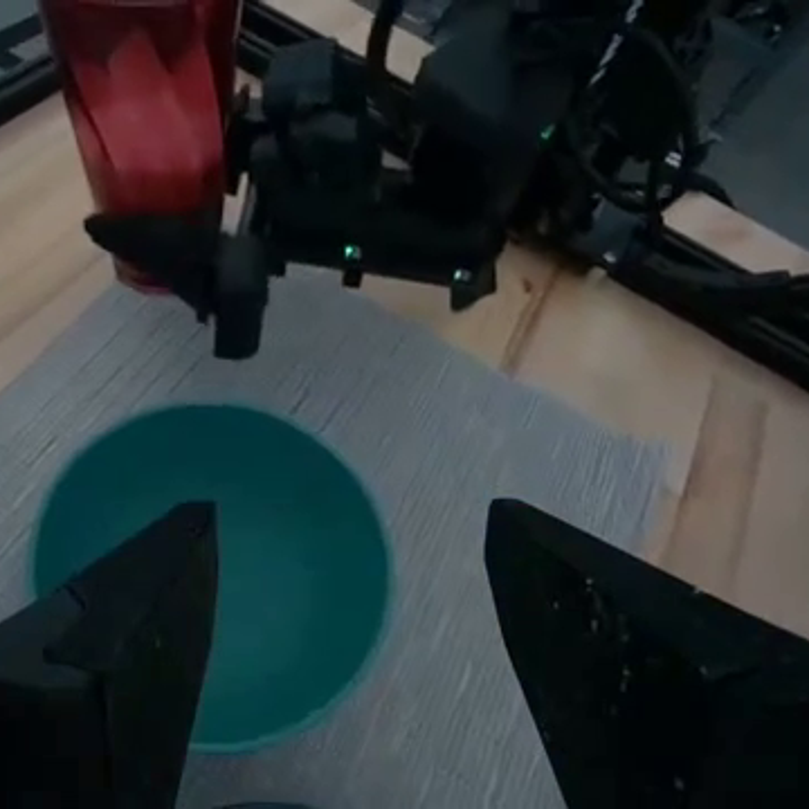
Q: What lateral offset separates the teal bowl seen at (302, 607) from the gripper's fingertips? Tell me briefly.
A: Something like 0.009 m left.
Q: Work out whether, in its camera frame, the gripper shifts up or down to point straight at the teal bowl. Answer in a sentence.
A: It has to go down to point at the teal bowl.
Q: Moving forward 0.09 m along where it's aimed, does the hand stay short of the teal bowl?
A: Yes
